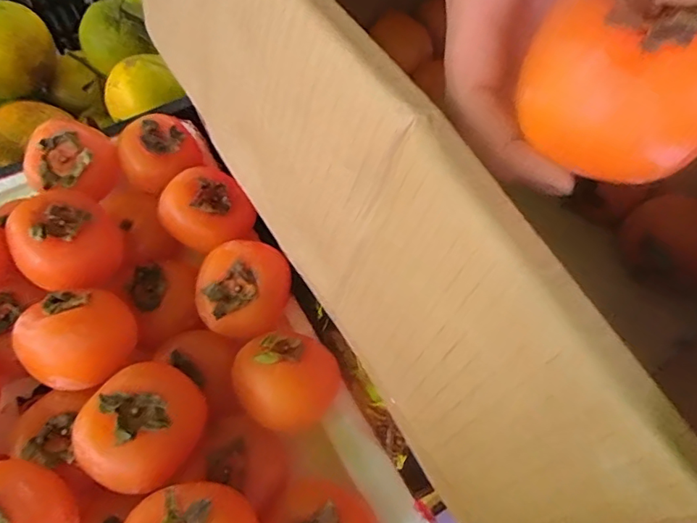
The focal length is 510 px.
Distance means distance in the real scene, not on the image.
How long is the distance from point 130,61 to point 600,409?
57.3 cm

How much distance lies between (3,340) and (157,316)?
10.3 cm

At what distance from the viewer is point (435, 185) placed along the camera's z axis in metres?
0.172

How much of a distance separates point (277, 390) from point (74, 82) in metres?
0.531

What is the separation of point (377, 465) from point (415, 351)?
0.542ft

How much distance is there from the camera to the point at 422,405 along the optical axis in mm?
216

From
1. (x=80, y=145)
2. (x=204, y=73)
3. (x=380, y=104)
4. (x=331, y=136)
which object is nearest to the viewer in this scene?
(x=380, y=104)

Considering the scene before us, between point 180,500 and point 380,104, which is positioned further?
point 180,500

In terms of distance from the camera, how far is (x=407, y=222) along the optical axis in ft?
0.622

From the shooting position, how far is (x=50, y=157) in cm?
39.8

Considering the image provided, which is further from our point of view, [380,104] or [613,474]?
[380,104]

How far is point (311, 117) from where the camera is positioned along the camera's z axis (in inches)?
8.70

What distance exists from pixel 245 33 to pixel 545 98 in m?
0.150

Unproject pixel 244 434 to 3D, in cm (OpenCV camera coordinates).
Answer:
(-6.7, 11.1, 32.8)

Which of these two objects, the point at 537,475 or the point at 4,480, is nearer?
the point at 537,475

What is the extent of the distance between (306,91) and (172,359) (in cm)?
22.0

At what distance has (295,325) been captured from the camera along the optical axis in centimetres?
39.0

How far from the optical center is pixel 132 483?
281 millimetres

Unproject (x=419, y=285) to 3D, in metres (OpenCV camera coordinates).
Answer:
(0.027, 0.009, 0.194)

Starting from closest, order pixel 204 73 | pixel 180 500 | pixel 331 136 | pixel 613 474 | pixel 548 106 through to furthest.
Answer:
pixel 613 474 < pixel 548 106 < pixel 331 136 < pixel 180 500 < pixel 204 73

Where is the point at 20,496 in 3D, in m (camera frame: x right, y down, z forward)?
(-0.171, 0.123, 0.265)

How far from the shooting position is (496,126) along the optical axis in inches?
7.31

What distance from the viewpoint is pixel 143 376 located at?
304 mm
